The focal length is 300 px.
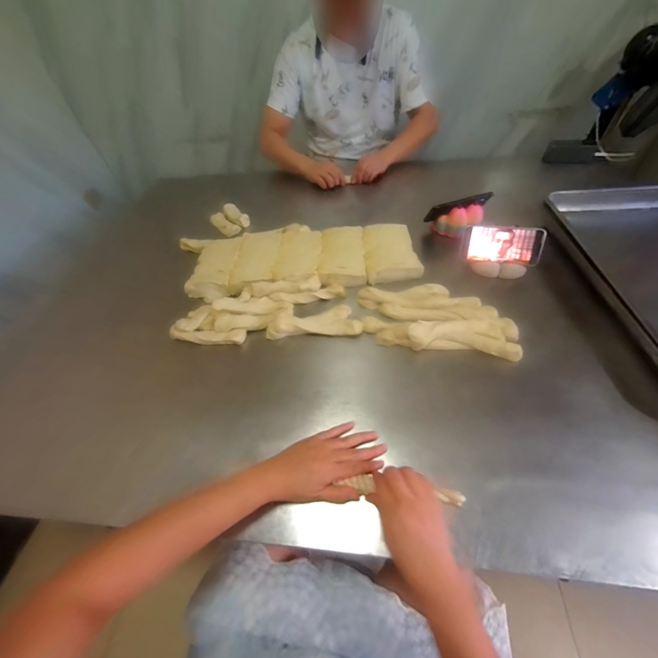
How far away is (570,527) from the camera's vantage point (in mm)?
365

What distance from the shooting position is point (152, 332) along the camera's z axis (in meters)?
0.97

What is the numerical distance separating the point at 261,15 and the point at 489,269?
4.499ft

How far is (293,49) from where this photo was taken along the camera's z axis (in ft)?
3.17

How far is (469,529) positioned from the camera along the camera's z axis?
371 mm

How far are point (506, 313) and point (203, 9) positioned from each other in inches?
62.08

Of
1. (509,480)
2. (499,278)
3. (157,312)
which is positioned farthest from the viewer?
(157,312)

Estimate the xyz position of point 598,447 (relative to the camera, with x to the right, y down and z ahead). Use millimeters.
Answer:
(365, 161, 402)

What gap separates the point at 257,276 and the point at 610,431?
661 millimetres

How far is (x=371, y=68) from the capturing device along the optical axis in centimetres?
97.4

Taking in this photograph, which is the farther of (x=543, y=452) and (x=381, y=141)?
(x=381, y=141)

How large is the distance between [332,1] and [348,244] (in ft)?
2.29

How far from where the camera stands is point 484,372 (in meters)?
0.50

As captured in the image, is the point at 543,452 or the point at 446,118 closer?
the point at 543,452

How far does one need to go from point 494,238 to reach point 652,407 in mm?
391

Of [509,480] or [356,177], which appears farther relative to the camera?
[356,177]

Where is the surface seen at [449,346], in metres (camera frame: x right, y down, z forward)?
(0.213, 0.031, 0.526)

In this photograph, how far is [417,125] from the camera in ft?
3.15

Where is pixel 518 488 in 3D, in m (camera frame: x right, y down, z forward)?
(0.251, 0.211, 0.393)

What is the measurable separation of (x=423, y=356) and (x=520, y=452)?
20.1 centimetres

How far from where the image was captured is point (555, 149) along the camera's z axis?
931 mm

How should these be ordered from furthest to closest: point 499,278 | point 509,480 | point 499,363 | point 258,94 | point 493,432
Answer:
point 258,94, point 499,278, point 499,363, point 493,432, point 509,480

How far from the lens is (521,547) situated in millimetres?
357
